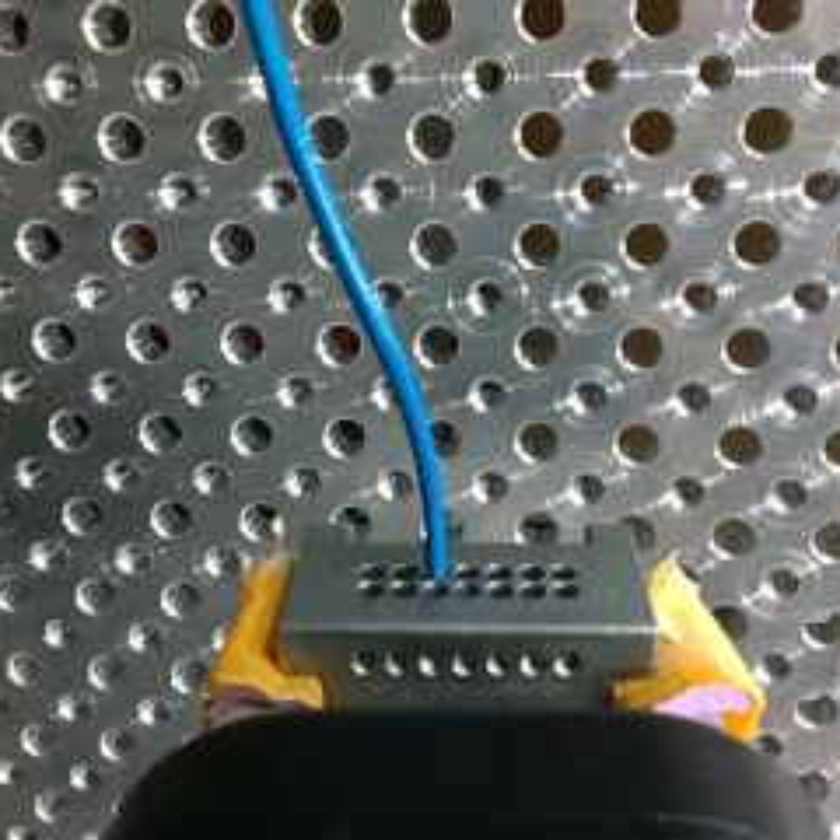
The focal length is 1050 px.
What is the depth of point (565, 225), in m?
0.199
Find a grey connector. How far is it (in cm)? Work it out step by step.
Position in the image: (467, 596)
Endpoints: (281, 617), (652, 617)
Apparent size = 652 − 281 = 371 px
Actual size ≈ 4.3 cm
Distance = focal length × actual size / apparent size = 1050 × 4.3 / 371 = 12.2 cm
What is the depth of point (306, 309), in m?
0.211
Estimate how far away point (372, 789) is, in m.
0.081
